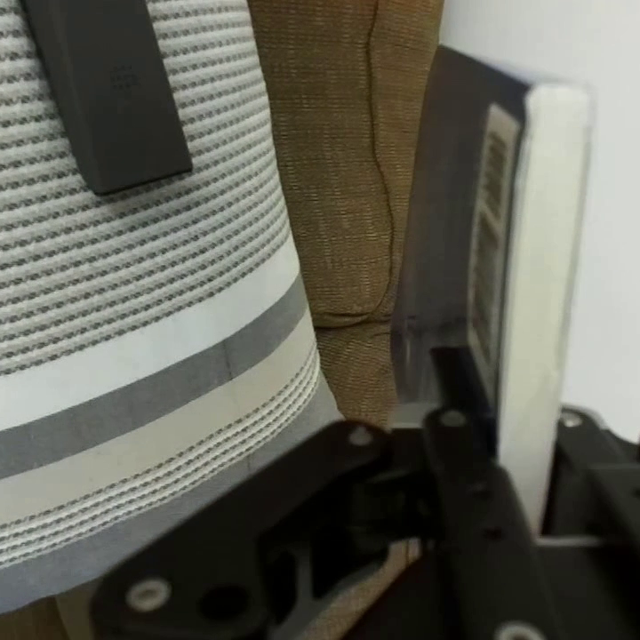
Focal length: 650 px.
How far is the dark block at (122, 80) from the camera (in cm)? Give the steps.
Physical span ≈ 4.4 cm
Opposite edges: (55, 100), (164, 68)
Apparent span = √((164 − 55)² + (100 − 68)²) = 114 px
Distance = focal length × physical span / apparent span = 650 × 4.4 / 114 = 25.1 cm
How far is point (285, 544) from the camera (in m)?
0.097
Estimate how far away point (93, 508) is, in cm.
31.1
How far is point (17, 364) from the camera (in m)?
0.265
